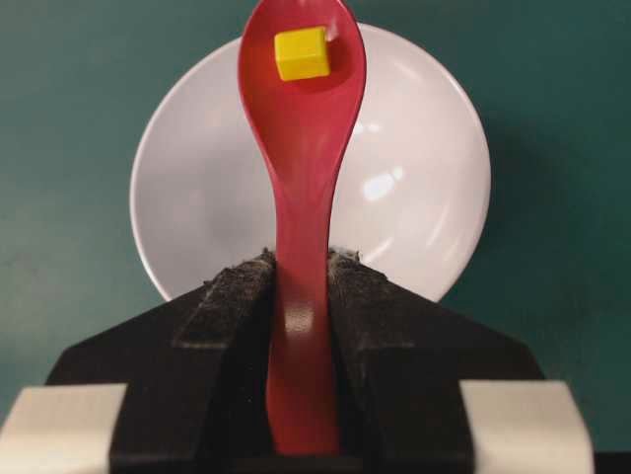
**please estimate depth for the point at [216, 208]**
31.1 cm

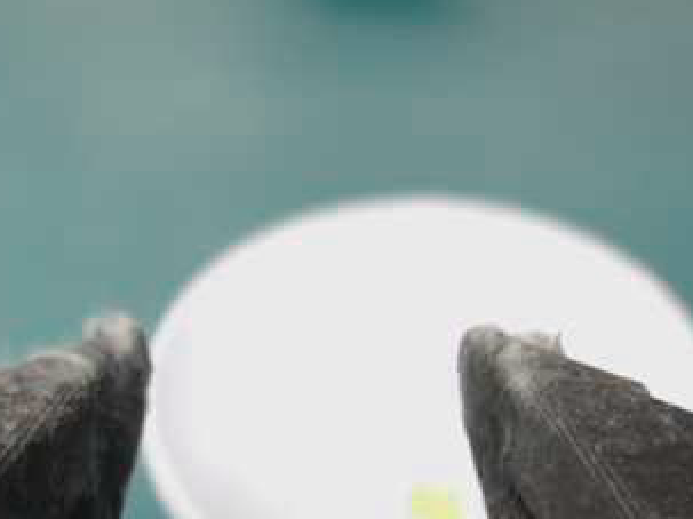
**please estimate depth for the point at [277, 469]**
42.6 cm

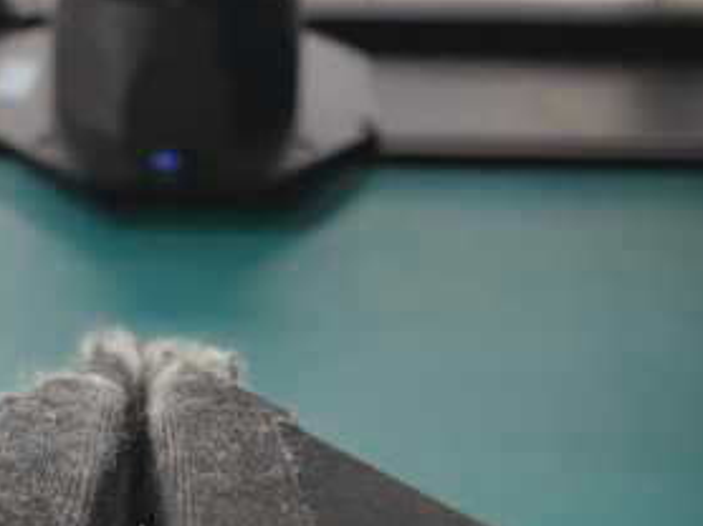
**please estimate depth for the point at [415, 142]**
82.2 cm

